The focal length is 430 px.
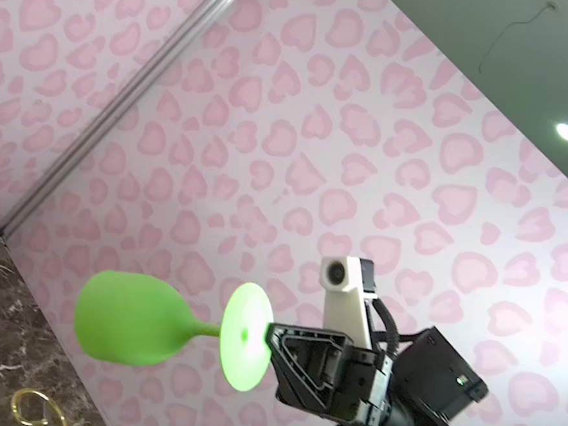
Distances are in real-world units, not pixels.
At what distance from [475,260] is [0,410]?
0.849 meters

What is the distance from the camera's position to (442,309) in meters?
0.840

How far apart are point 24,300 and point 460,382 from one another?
812mm

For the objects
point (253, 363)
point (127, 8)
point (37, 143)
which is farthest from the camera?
point (37, 143)

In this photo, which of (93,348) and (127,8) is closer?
(93,348)

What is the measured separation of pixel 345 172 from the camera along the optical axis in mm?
874

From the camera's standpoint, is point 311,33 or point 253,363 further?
point 311,33

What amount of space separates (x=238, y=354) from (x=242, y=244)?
580 mm

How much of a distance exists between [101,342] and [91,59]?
599mm

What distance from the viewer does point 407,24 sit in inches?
34.25

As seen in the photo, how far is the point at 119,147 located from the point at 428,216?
2.148 ft

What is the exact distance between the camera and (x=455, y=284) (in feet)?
2.759

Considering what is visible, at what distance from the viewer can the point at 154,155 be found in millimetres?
926

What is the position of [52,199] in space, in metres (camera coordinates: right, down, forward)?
(-0.560, -0.030, 0.956)

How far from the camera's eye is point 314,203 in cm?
87.9

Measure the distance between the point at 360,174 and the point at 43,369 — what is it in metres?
0.709

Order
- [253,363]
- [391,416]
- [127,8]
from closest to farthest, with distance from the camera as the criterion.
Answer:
[253,363] < [391,416] < [127,8]

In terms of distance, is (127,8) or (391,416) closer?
(391,416)

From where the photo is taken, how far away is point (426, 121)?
86.2cm

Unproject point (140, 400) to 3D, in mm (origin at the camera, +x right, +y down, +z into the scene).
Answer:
(-319, 387, 900)

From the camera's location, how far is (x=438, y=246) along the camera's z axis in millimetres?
848

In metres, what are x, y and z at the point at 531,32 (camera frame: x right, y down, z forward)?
(1.268, -0.894, 2.603)

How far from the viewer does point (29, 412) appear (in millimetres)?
672
